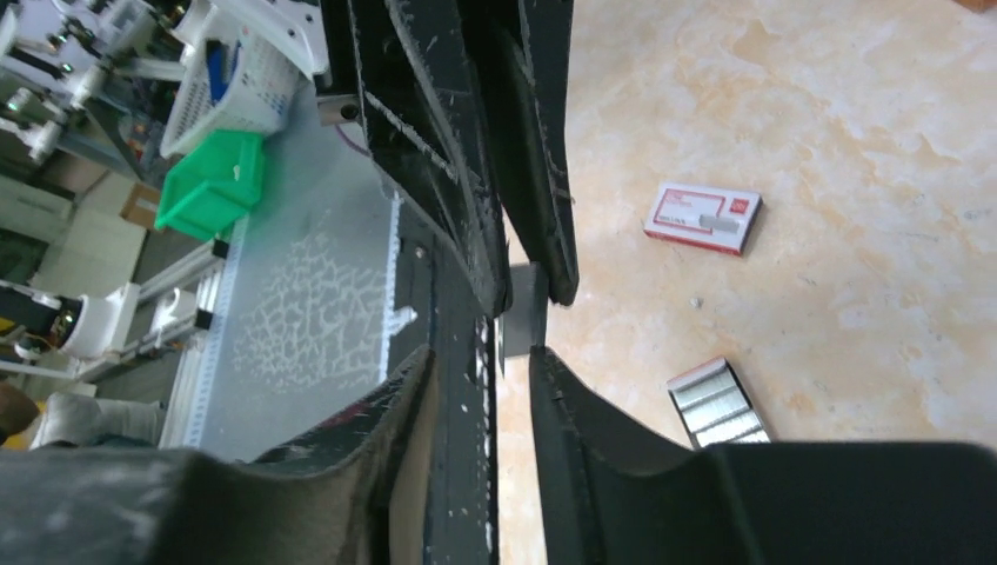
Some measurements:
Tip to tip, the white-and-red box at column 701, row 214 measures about 7 cm.
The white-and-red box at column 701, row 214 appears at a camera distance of 34 cm.
